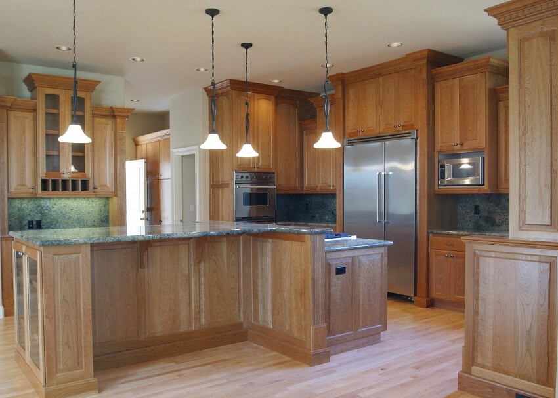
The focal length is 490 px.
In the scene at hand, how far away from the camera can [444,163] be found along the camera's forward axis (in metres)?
5.31

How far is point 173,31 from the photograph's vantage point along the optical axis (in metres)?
4.62

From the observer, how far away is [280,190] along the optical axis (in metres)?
7.08

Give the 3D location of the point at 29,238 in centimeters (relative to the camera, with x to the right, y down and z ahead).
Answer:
(-158, 25, 311)

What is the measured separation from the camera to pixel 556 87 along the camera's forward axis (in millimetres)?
2875

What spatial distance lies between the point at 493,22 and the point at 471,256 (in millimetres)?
2461

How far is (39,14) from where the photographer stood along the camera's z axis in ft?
13.6

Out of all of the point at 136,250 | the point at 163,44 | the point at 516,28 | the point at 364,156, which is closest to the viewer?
the point at 516,28

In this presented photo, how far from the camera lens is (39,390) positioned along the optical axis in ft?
9.95

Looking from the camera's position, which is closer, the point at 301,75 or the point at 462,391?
the point at 462,391

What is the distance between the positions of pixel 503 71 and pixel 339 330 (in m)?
3.27

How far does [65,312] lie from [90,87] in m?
3.34

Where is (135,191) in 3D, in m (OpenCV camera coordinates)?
(-2.65, -0.13, 9.08)

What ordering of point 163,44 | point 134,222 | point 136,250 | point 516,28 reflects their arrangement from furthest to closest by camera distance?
point 134,222
point 163,44
point 136,250
point 516,28

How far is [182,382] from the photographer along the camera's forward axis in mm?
3277

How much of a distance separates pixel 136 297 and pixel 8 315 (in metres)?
2.42

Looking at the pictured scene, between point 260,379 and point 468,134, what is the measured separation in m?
3.34

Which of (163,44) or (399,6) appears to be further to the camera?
(163,44)

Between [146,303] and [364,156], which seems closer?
[146,303]

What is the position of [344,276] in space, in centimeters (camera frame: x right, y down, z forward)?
(51, 61, 386)

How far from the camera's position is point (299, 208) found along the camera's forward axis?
24.8 ft

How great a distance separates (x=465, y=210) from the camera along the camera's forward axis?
5.60 metres

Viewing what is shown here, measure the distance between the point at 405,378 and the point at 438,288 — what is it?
2.14 meters
